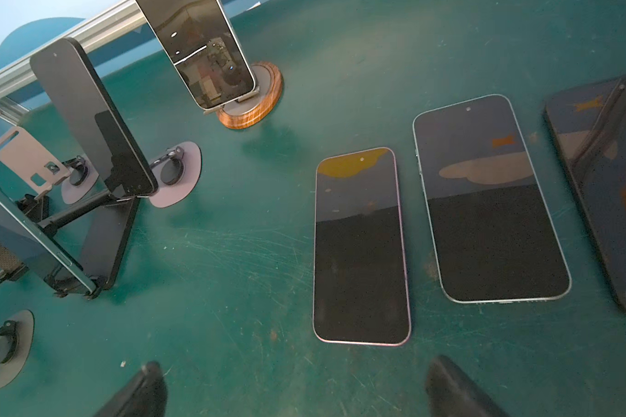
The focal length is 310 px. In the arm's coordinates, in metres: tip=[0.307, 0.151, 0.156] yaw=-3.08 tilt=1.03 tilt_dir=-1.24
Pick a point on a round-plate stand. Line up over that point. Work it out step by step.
Round-plate stand: pixel (175, 175)
Where the gripper would land: (374, 377)
Error right in the image ≈ -0.209 m
Error up in the image ≈ 0.205 m
Image right, in the arm's axes = (cos(yaw), sin(yaw)) = (cos(-3.08), sin(-3.08)) = (-0.998, -0.062)
Image up, in the arm's axes = (-sin(yaw), cos(yaw)) = (0.062, -0.998)
Move = error right × image right + error up × image up = -0.209 × (-0.998, -0.062) + 0.205 × (0.062, -0.998) = (0.221, -0.192) m
New position = tip + move = (0.307, 0.151) + (0.221, -0.192) = (0.528, -0.041) m
Distance to move = √(0.221² + (-0.192)²) = 0.293 m
Lined up before the move (within 0.02 m)? 0.293 ≥ 0.02, so no
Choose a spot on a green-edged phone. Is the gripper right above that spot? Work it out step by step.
Green-edged phone: pixel (18, 237)
Where the gripper would land: (374, 377)
Error right in the image ≈ -0.308 m
Error up in the image ≈ 0.116 m
Image right, in the arm's axes = (cos(yaw), sin(yaw)) = (cos(-3.08), sin(-3.08)) = (-0.998, -0.062)
Image up, in the arm's axes = (-sin(yaw), cos(yaw)) = (0.062, -0.998)
Move = error right × image right + error up × image up = -0.308 × (-0.998, -0.062) + 0.116 × (0.062, -0.998) = (0.315, -0.097) m
New position = tip + move = (0.307, 0.151) + (0.315, -0.097) = (0.622, 0.054) m
Distance to move = √(0.315² + (-0.097)²) = 0.330 m
Lined up (within 0.02 m)? 0.330 ≥ 0.02, so no
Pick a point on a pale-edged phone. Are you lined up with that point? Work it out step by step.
Pale-edged phone: pixel (190, 27)
Where the gripper would land: (374, 377)
Error right in the image ≈ -0.111 m
Error up in the image ≈ 0.269 m
Image right, in the arm's axes = (cos(yaw), sin(yaw)) = (cos(-3.08), sin(-3.08)) = (-0.998, -0.062)
Image up, in the arm's axes = (-sin(yaw), cos(yaw)) = (0.062, -0.998)
Move = error right × image right + error up × image up = -0.111 × (-0.998, -0.062) + 0.269 × (0.062, -0.998) = (0.127, -0.262) m
New position = tip + move = (0.307, 0.151) + (0.127, -0.262) = (0.434, -0.111) m
Distance to move = √(0.127² + (-0.262)²) = 0.291 m
Lined up (within 0.02 m)? 0.291 ≥ 0.02, so no
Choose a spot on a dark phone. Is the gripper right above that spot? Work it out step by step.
Dark phone: pixel (95, 122)
Where the gripper would land: (374, 377)
Error right in the image ≈ -0.219 m
Error up in the image ≈ 0.206 m
Image right, in the arm's axes = (cos(yaw), sin(yaw)) = (cos(-3.08), sin(-3.08)) = (-0.998, -0.062)
Image up, in the arm's axes = (-sin(yaw), cos(yaw)) = (0.062, -0.998)
Move = error right × image right + error up × image up = -0.219 × (-0.998, -0.062) + 0.206 × (0.062, -0.998) = (0.231, -0.192) m
New position = tip + move = (0.307, 0.151) + (0.231, -0.192) = (0.538, -0.041) m
Distance to move = √(0.231² + (-0.192)²) = 0.300 m
Lined up (within 0.02 m)? 0.300 ≥ 0.02, so no
